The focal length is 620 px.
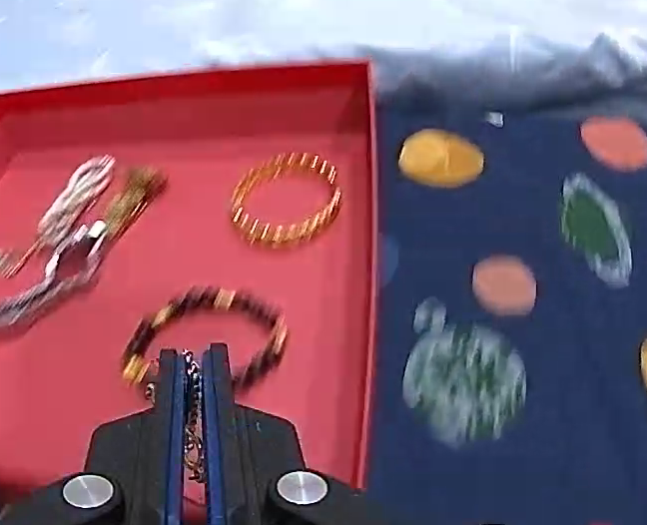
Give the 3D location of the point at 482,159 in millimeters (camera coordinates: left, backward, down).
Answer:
(-90, -334, -55)

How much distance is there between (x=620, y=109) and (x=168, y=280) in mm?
306

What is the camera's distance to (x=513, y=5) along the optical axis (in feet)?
1.256

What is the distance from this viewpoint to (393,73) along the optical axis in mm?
360

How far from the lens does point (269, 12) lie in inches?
15.44

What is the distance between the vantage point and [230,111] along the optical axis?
0.345 meters

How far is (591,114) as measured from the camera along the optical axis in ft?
1.193

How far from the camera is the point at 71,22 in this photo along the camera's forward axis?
414mm

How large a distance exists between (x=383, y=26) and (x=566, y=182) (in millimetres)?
149

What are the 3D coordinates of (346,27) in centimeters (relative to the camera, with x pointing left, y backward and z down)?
(-1.9, -37.1, -14.7)

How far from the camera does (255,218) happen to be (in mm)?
314

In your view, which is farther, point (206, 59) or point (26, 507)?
point (206, 59)

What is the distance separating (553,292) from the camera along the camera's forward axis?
0.271 meters

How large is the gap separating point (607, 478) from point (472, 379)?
0.070m

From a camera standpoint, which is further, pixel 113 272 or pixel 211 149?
pixel 211 149

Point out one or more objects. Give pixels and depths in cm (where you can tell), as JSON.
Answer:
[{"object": "gold bangle", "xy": [287, 201]}, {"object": "thin chain", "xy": [192, 415]}, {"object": "blue cloth", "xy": [591, 345], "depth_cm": 25.1}, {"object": "beaded bracelet", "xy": [207, 330]}]

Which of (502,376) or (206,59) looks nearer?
(502,376)

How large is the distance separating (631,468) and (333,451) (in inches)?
4.71
